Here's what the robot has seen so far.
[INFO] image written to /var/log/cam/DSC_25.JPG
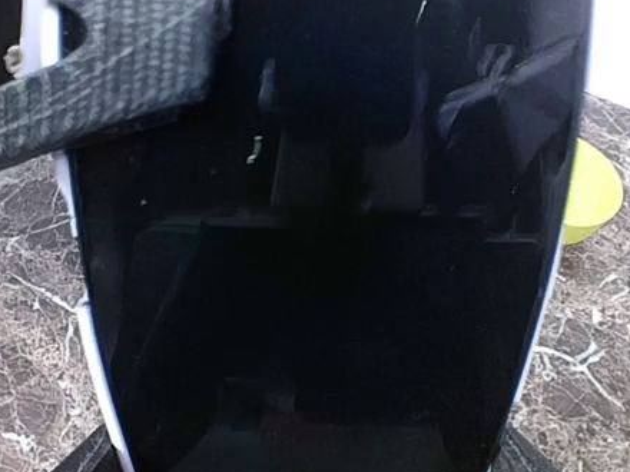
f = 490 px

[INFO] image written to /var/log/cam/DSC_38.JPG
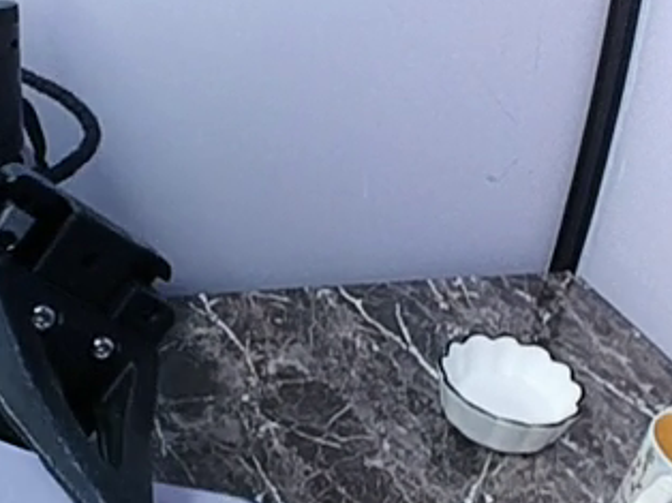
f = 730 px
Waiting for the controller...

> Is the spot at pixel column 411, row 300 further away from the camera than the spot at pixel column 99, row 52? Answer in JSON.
{"result": true}
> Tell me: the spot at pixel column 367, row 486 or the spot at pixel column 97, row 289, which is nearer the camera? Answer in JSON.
{"result": "spot at pixel column 97, row 289"}
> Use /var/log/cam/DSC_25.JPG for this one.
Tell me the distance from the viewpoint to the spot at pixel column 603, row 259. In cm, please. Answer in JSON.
{"result_cm": 37.2}
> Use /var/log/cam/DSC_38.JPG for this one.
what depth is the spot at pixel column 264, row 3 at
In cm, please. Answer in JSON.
{"result_cm": 73.3}
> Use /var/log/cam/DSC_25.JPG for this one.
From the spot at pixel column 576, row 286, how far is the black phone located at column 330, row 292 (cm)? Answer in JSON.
{"result_cm": 35.7}
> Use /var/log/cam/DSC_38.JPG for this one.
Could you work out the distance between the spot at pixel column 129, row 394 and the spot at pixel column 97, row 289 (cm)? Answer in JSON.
{"result_cm": 3.8}
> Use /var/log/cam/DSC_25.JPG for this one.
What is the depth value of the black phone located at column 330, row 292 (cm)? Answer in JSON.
{"result_cm": 6.7}
